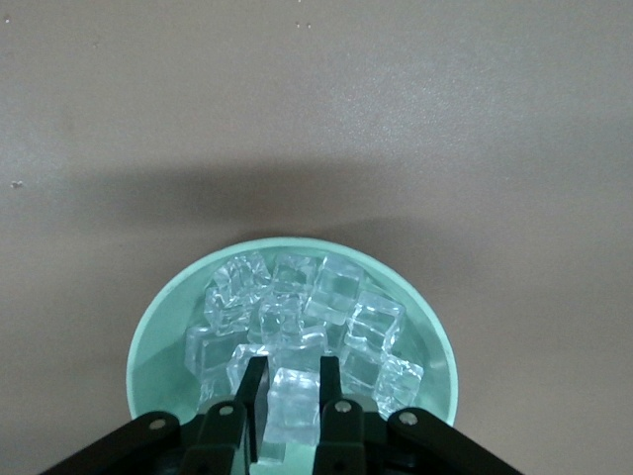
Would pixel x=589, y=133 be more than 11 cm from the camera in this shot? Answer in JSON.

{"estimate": true}

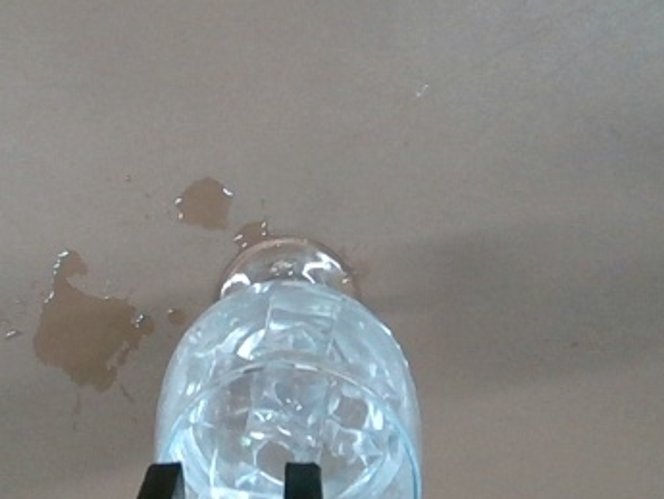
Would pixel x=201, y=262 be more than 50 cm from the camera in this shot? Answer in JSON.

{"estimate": false}

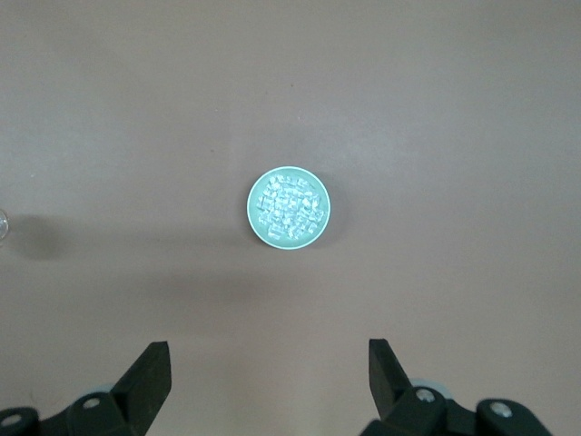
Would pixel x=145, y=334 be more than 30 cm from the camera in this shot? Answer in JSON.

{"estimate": true}

